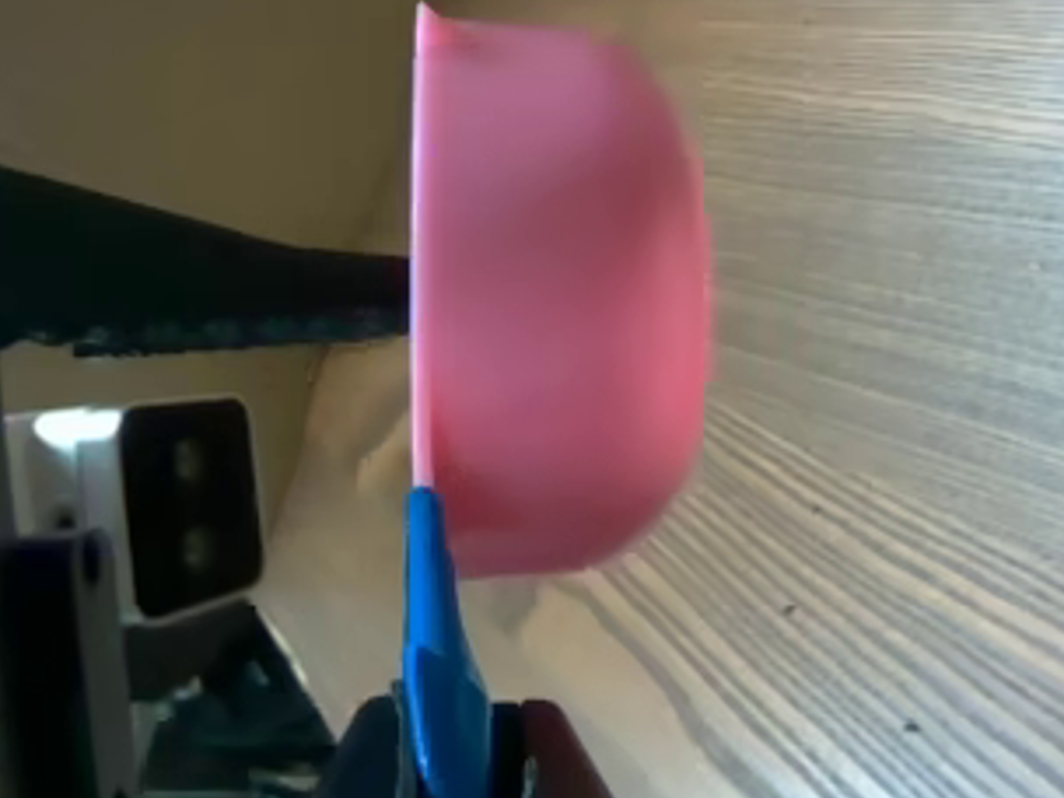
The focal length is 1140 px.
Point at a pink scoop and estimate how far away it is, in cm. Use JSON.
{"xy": [561, 250], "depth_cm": 12.4}
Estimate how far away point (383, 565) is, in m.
0.690
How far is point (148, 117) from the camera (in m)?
0.741
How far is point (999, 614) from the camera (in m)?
0.340
